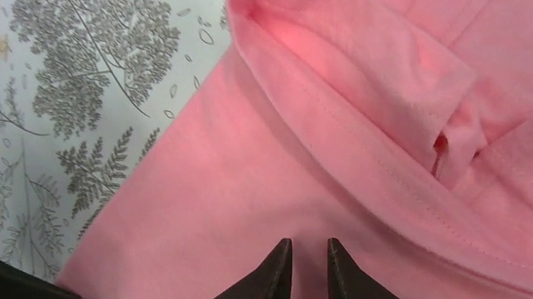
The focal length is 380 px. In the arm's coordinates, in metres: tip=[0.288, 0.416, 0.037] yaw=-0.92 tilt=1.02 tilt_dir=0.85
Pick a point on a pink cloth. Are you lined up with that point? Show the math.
Pink cloth: pixel (361, 59)
Where the gripper would land, going straight down: (314, 247)
Gap right in the picture ≈ 0.022 m
Gap up in the picture ≈ 0.072 m
Picture right, in the arm's axes = (cos(yaw), sin(yaw)) = (cos(-0.92), sin(-0.92)) = (0.606, -0.796)
Picture up, in the arm's axes = (-sin(yaw), cos(yaw)) = (0.796, 0.606)
Move = gap right × picture right + gap up × picture up = 0.022 × (0.606, -0.796) + 0.072 × (0.796, 0.606) = (0.071, 0.026) m
Target = tip + move = (0.288, 0.416) + (0.071, 0.026) = (0.359, 0.442) m
Length of the move = √(0.071² + 0.026²) = 0.076 m
Lined up (within 0.02 m)? 0.076 ≥ 0.02, so no
